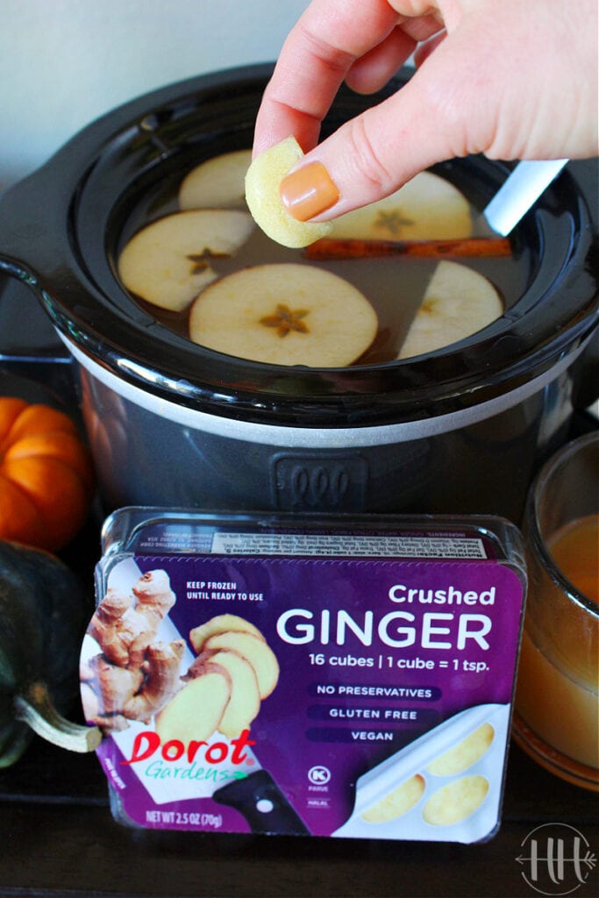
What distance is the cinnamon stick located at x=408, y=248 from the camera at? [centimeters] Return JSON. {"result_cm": 48.2}
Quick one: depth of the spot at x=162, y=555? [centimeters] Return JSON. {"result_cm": 40.8}
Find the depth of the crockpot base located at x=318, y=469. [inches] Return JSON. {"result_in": 16.9}
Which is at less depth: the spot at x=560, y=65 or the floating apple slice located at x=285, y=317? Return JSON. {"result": "spot at x=560, y=65"}
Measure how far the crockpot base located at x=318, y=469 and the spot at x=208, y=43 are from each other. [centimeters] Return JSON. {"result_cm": 23.3}
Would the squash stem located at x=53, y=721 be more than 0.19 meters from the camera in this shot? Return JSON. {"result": true}
